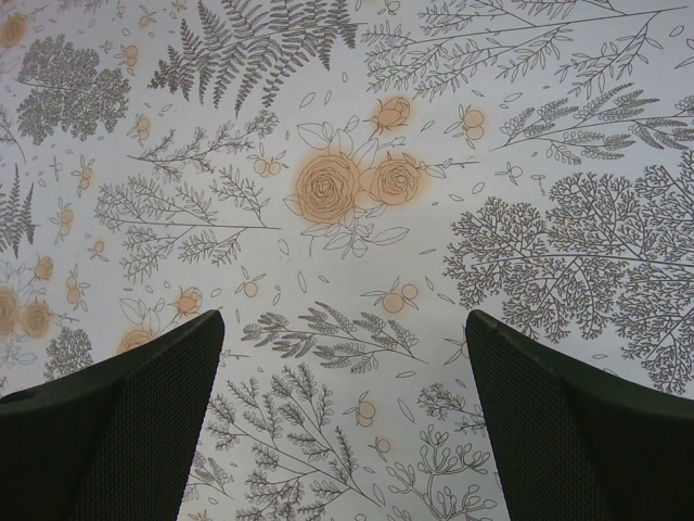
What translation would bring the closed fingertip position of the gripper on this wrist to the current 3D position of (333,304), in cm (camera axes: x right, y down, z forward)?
(-0.7, 0.3, 9.3)

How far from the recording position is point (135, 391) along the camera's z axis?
0.089m

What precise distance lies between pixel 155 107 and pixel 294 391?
218 millimetres

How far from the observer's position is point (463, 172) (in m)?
0.224

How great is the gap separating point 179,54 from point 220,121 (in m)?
0.065

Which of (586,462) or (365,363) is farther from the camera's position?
(365,363)

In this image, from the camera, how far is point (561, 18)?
214 millimetres

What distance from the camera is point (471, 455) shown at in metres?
0.211

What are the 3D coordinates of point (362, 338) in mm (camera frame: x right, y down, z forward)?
(8, 40, 235)

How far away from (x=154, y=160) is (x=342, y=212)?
0.147 meters

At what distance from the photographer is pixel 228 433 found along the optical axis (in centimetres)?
25.8

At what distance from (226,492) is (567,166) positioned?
0.263 meters

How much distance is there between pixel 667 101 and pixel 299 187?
0.189 m

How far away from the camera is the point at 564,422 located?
0.082 metres

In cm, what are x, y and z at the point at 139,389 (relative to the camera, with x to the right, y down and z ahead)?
(-4.4, 2.6, 9.0)

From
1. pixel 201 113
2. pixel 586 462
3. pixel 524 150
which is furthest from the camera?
pixel 201 113

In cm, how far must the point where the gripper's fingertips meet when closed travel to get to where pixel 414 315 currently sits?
8.6

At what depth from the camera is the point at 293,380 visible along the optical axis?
0.247m

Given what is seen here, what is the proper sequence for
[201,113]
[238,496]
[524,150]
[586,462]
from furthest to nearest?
1. [201,113]
2. [238,496]
3. [524,150]
4. [586,462]

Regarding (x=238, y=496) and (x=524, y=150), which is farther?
(x=238, y=496)

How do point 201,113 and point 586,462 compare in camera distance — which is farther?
point 201,113

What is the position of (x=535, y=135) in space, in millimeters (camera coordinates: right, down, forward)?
(95, -66, 214)

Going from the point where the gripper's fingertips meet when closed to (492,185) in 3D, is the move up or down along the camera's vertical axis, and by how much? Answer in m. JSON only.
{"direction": "up", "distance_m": 0.060}

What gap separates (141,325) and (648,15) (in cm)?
33.6

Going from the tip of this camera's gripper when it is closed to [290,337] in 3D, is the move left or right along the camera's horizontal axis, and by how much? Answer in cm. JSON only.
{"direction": "left", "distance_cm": 3.2}

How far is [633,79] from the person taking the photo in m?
0.201

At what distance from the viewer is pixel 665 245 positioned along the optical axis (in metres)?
0.191
